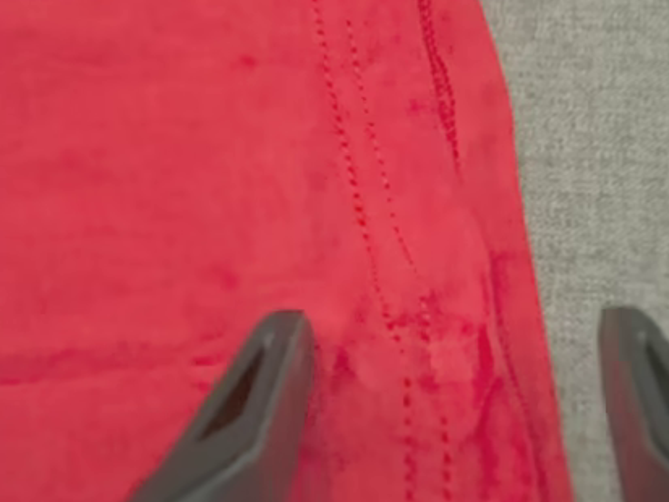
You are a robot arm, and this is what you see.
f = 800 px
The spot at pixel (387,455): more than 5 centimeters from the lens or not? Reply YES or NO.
YES
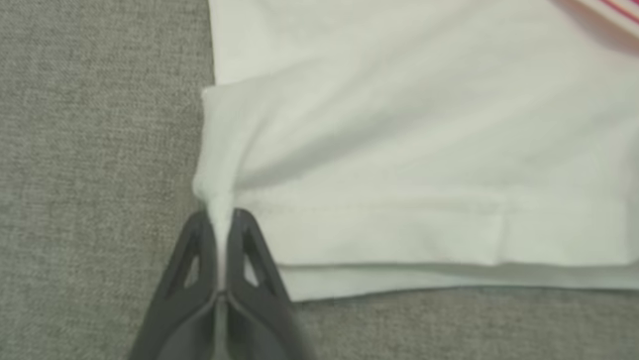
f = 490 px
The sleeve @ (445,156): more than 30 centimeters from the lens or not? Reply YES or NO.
NO
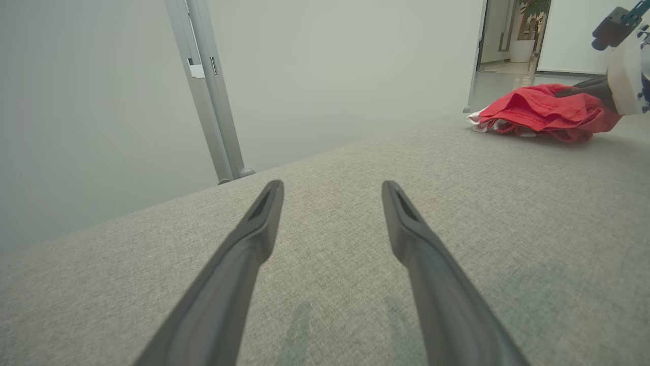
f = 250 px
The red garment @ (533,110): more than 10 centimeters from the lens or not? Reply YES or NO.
YES
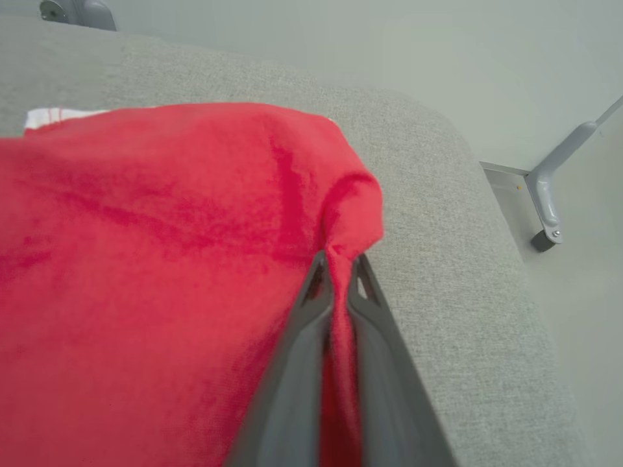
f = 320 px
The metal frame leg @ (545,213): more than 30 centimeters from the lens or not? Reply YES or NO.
YES
